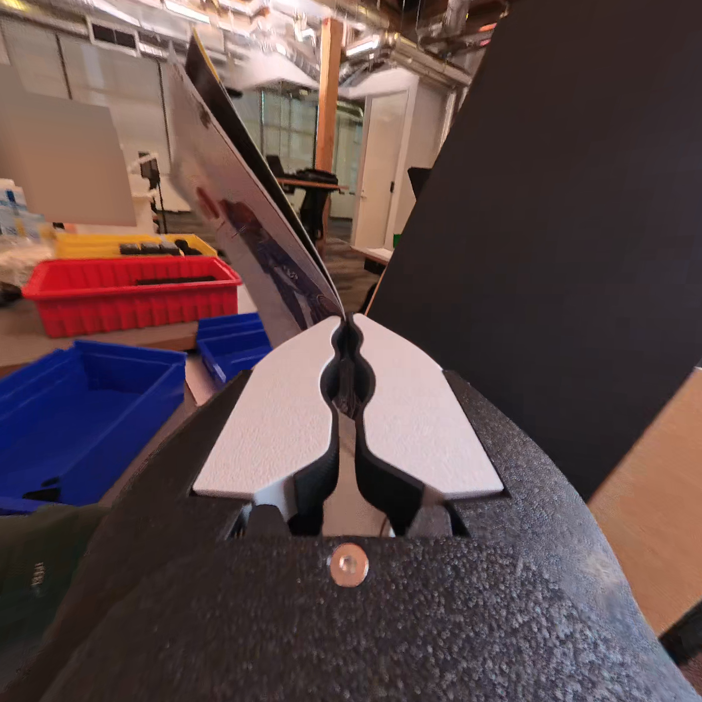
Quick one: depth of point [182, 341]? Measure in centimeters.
73.6 cm
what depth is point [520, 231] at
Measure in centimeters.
25.4 cm
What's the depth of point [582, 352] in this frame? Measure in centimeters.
20.6 cm
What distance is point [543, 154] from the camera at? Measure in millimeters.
246 mm
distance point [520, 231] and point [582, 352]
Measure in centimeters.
10.8 cm
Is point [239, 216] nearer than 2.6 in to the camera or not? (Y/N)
N
